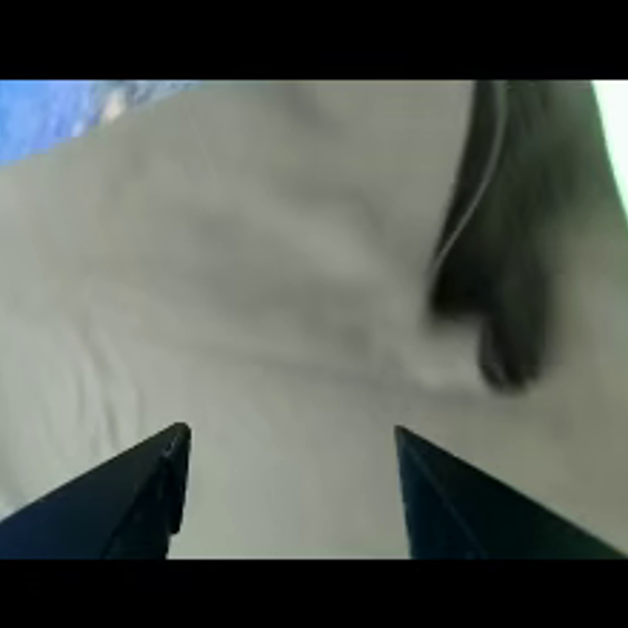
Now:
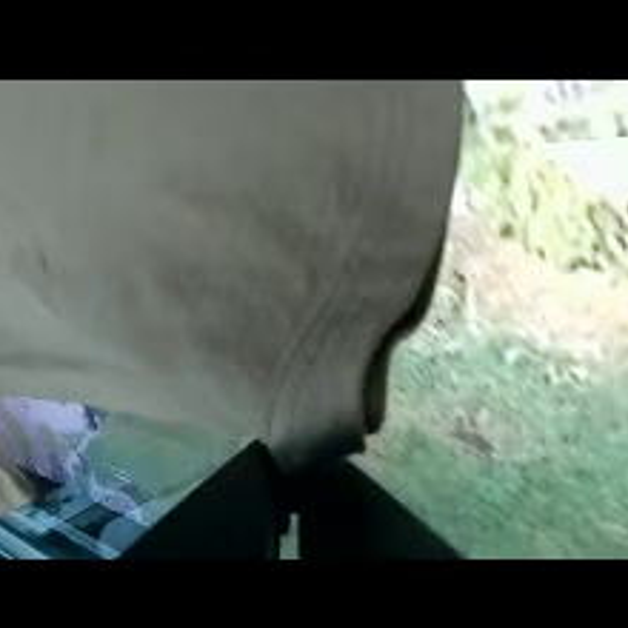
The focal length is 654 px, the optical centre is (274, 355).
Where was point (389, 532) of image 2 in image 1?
on the gripper
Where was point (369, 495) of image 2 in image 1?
on the gripper
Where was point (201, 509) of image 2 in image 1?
on the gripper
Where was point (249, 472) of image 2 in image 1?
on the gripper
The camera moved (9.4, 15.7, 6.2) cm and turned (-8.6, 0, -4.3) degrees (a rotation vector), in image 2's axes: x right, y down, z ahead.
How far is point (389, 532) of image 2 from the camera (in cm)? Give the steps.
Same point in image 1: it moves with the camera, so can't triangulate
Estimated depth ~ 10.6 cm
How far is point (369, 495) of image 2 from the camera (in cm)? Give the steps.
Same point in image 1: it moves with the camera, so can't triangulate
Estimated depth ~ 12.1 cm
